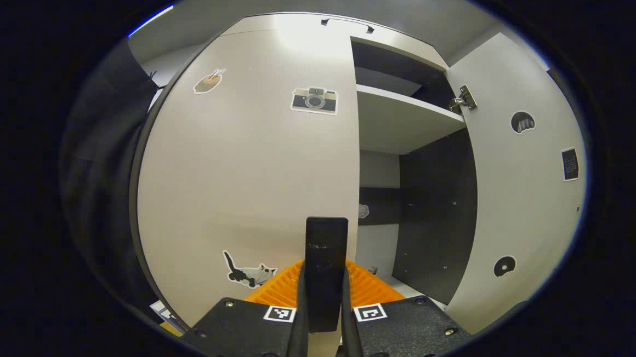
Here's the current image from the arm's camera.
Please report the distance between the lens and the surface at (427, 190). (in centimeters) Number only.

38.1

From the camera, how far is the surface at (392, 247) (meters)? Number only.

0.492

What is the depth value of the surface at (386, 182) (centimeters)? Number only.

50.2

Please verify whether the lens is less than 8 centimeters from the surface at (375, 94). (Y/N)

N

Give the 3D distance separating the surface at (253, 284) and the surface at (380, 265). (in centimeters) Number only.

48.8

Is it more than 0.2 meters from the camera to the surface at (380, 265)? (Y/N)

Y

